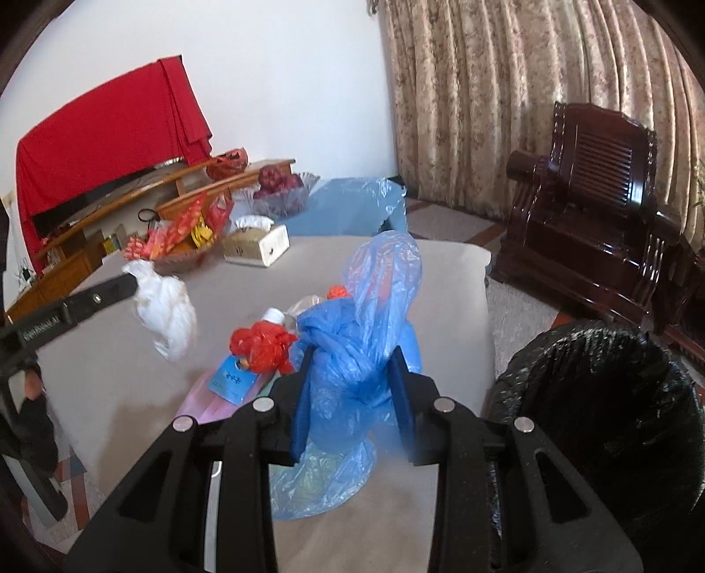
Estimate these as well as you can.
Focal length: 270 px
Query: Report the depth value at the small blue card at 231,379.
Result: Its depth is about 268 mm.
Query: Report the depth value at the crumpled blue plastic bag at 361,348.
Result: Its depth is about 119 mm.
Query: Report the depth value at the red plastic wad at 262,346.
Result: Its depth is about 247 mm.
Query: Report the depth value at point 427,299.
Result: Its depth is about 366 mm.
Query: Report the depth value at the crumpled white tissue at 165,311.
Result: Its depth is about 162 mm.
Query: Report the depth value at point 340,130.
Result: Its depth is about 1968 mm.
